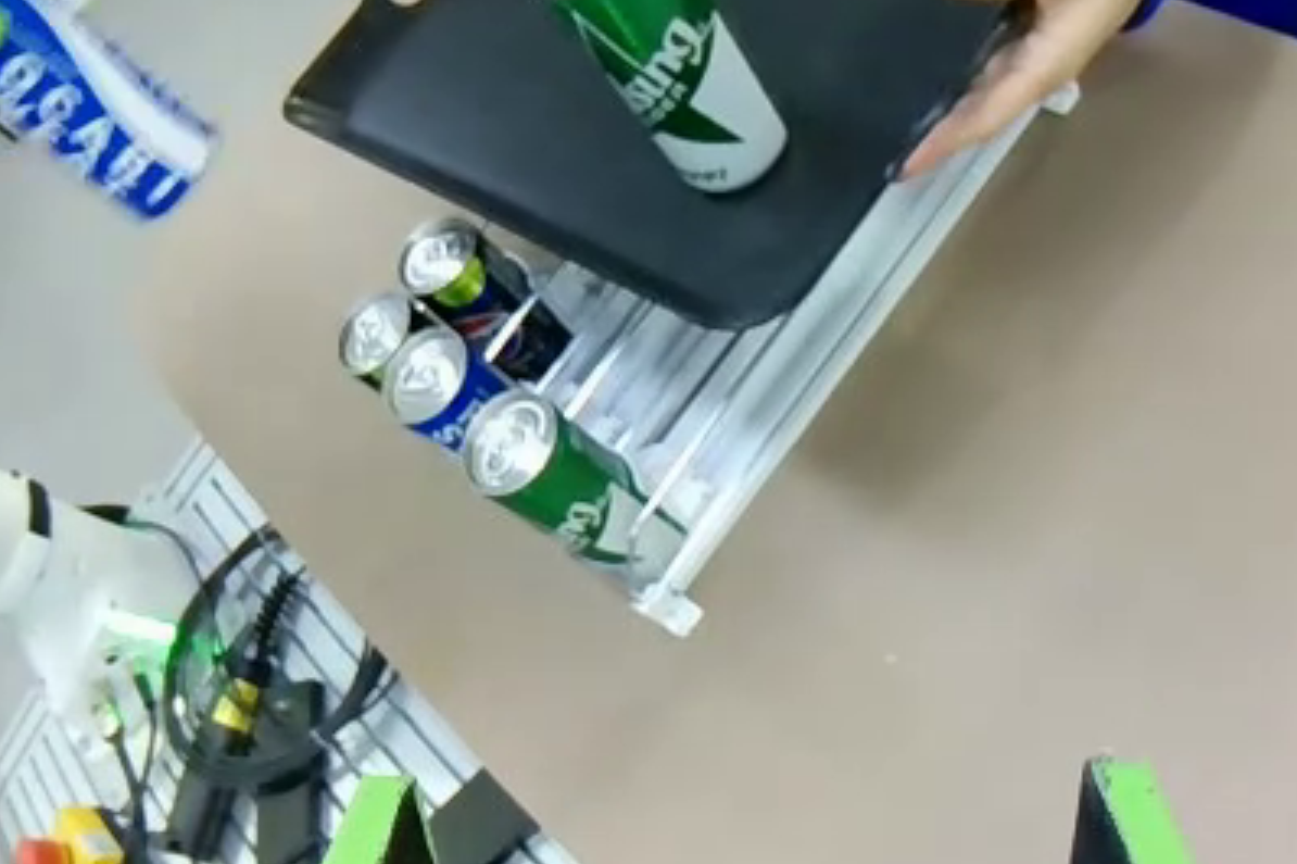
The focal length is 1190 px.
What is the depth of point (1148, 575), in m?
0.527
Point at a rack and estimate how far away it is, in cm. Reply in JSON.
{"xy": [702, 405], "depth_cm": 65.4}
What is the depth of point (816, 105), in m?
0.533
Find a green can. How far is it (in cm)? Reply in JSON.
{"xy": [536, 464], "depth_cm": 50.9}
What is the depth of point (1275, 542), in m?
0.510
